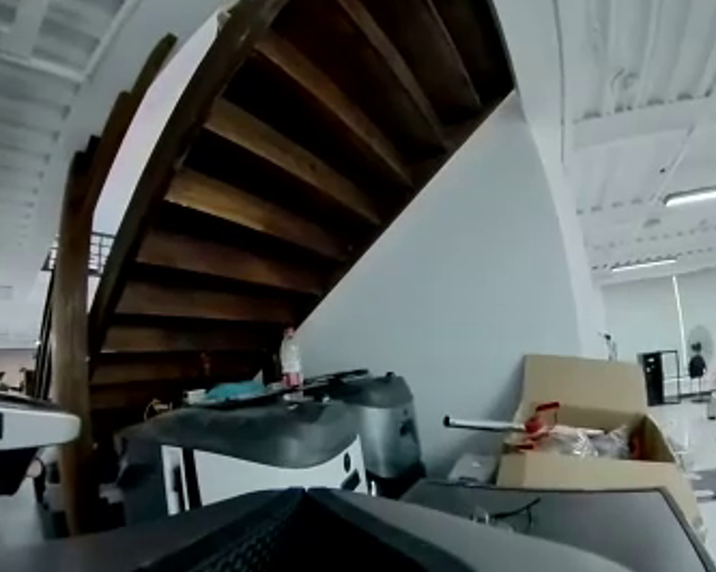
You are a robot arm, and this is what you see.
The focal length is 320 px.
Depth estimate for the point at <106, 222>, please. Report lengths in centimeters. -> Roughly 144.3 centimeters.
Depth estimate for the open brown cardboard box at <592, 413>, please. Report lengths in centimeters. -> Roughly 122.5 centimeters.
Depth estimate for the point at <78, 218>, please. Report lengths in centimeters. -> Roughly 121.9 centimeters.
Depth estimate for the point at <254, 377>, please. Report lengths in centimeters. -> Roughly 225.8 centimeters.
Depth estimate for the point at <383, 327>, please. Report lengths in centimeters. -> Roughly 189.1 centimeters.
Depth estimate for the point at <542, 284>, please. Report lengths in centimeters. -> Roughly 157.3 centimeters.
